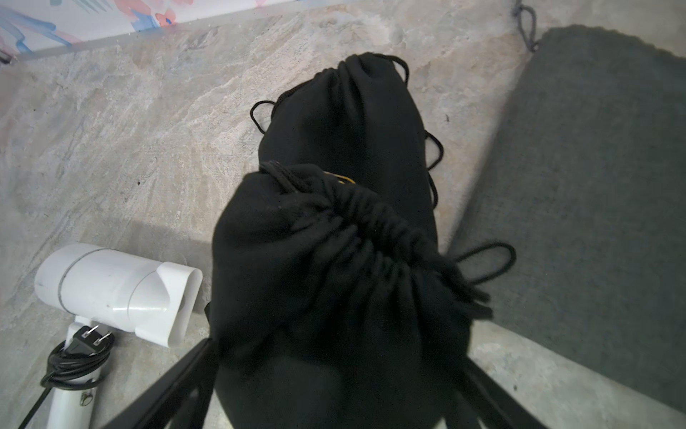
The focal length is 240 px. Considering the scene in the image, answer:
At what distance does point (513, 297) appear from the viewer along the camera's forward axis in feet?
0.622

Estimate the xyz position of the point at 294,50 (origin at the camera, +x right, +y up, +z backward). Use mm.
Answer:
(-44, 202, -317)

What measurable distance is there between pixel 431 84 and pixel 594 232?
0.624 ft

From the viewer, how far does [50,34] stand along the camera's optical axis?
1.285 feet

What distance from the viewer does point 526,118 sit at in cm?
21.3

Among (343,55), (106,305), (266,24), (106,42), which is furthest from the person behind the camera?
(106,42)

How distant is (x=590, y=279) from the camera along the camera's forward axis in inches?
7.10

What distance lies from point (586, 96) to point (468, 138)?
86 millimetres

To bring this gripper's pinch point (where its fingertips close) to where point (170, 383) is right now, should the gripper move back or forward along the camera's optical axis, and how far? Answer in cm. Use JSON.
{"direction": "back", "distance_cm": 2.4}

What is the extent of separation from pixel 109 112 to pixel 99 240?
18.5 cm

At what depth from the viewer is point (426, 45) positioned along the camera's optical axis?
0.908 feet

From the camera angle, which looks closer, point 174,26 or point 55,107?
point 174,26

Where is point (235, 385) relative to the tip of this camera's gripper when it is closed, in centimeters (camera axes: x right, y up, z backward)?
(-3.6, -1.1, 0.2)

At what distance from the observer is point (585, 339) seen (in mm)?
175

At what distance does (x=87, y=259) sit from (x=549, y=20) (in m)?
0.535

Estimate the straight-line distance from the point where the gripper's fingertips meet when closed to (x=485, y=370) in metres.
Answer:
0.181

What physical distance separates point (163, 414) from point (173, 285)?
0.198 metres

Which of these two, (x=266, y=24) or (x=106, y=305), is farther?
(x=266, y=24)

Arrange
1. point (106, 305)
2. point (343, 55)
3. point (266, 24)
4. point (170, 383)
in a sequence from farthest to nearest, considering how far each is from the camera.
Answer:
point (266, 24)
point (343, 55)
point (106, 305)
point (170, 383)

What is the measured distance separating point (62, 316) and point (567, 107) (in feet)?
1.908

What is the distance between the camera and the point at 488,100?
0.810 feet

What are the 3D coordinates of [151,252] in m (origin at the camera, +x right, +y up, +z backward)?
(-0.216, -0.044, -0.295)

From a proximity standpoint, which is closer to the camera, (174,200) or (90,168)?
(174,200)

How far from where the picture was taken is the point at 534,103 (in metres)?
0.213

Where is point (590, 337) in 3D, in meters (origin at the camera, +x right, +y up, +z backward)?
(0.191, -0.083, -0.175)

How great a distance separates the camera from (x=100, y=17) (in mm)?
356

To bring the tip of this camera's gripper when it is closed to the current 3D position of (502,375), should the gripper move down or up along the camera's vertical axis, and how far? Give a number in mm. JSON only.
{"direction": "down", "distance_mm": 72}
